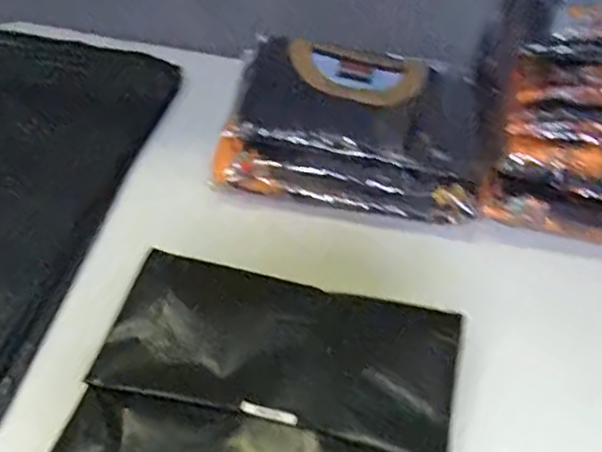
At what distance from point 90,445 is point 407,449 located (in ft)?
0.755

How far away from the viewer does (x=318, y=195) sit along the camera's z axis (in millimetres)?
604

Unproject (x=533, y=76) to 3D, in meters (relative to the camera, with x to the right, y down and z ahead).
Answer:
(0.189, -0.121, 0.497)

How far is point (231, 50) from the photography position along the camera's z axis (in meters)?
0.863

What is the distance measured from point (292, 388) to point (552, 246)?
30.2 centimetres

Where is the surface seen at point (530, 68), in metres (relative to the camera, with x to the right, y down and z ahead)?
(0.186, -0.127, 0.496)

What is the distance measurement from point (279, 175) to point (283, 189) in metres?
0.015

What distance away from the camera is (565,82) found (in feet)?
1.613

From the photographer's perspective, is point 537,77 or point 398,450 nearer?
point 398,450

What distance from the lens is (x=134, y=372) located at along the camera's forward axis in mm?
474

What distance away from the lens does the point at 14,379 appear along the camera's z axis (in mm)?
485

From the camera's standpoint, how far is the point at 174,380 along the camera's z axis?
46.8cm

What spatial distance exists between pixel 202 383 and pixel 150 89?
15.71 inches

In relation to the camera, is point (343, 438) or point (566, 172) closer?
point (343, 438)

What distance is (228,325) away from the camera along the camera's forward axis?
0.494 meters

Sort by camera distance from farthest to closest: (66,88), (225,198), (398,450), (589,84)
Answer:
(66,88), (225,198), (589,84), (398,450)

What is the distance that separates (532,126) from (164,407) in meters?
0.378

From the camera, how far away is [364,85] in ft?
2.135

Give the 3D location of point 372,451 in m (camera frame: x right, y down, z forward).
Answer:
(0.051, 0.162, 0.441)

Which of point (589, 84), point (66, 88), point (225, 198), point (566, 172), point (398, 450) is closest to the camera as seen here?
point (398, 450)

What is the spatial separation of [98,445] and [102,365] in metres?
0.063

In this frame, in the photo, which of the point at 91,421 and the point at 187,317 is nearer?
the point at 91,421

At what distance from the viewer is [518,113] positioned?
20.39 inches
